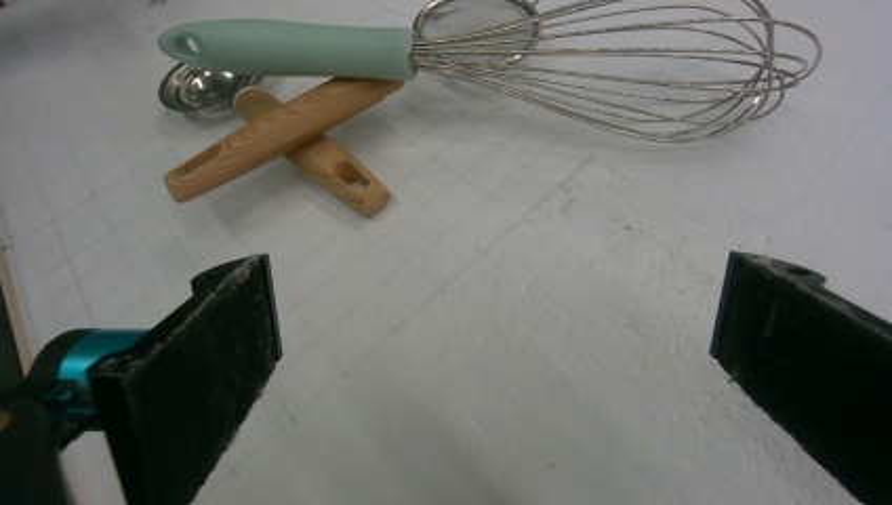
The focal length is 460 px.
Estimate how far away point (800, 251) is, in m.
0.16
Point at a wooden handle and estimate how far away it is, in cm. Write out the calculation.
Position in the image: (335, 99)
Edges: (168, 189), (377, 80)
Span in pixels = sqrt((377 - 168)^2 + (189 - 80)^2) = 236 px
Real span: about 10.4 cm
Distance from the camera = focal length * real span / span in pixels = 460 * 10.4 / 236 = 20.3 cm
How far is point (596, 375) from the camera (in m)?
0.15
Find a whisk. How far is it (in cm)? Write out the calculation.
Position in the image: (661, 70)
Edges: (238, 71), (811, 71)
Span in pixels = 811 - 238 = 573 px
Real span: about 26.9 cm
Distance from the camera = focal length * real span / span in pixels = 460 * 26.9 / 573 = 21.6 cm
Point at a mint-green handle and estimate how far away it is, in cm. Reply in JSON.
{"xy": [242, 47], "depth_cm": 20.7}
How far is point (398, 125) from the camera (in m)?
0.24
